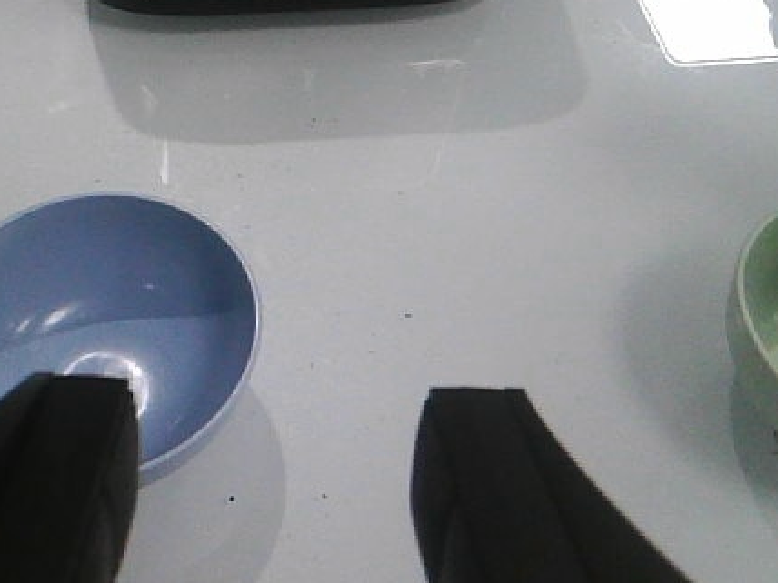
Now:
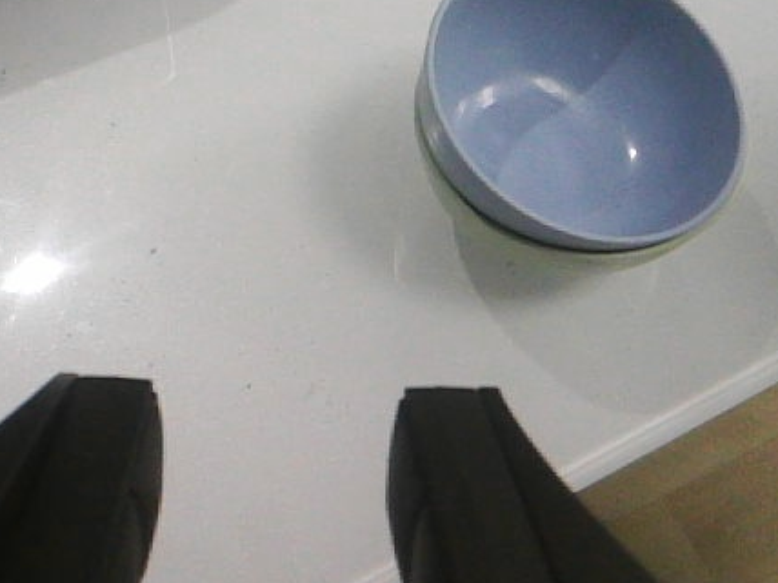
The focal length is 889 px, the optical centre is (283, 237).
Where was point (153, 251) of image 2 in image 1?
[409, 316]
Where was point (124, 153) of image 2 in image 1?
[403, 221]
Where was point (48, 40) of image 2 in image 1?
[359, 106]
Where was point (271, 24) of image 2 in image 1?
[573, 151]
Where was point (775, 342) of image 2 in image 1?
out of view
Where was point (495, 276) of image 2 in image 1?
[760, 459]
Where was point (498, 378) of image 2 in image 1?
[743, 563]
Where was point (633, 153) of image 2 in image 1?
out of view
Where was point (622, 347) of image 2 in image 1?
out of view
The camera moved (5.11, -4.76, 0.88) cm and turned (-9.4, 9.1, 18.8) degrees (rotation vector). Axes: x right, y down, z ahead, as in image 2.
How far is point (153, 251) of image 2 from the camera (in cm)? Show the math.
Same point in image 1: (409, 316)
Lens distortion: small
Corrected for the turn = (409, 316) rotated by (9.4, -9.1, -18.8) degrees = (264, 151)
Disparity in x = 264 - 153 = 111 px
Pixels from centre = 264 - 283 = -19 px
Depth = (focal length · move right - pixels from centre · move ahead) / disparity = (889 · 5.11 - (-19) · 0.88) / 111 = (4542.79 - (-16.72)) / 111 = 4559.51 / 111 = 41.1 cm
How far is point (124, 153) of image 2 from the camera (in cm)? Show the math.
Same point in image 1: (403, 221)
Lens distortion: small
Corrected for the turn = (403, 221) rotated by (9.4, -9.1, -18.8) degrees = (229, 61)
Disparity in x = 229 - 124 = 105 px
Pixels from centre = 229 - 283 = -54 px
Depth = (focal length · move right - pixels from centre · move ahead) / disparity = (889 · 5.11 - (-54) · 0.88) / 105 = (4542.79 - (-47.52)) / 105 = 4590.31 / 105 = 43.7 cm
